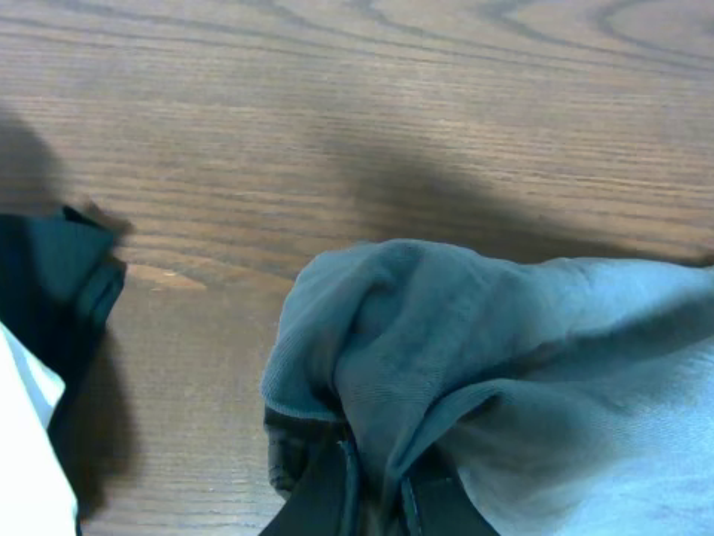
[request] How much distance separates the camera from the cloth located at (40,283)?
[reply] Roughly 0.268 m
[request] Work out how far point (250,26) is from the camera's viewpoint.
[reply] Roughly 0.383 m
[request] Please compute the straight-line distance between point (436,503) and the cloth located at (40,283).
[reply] Roughly 0.276 m
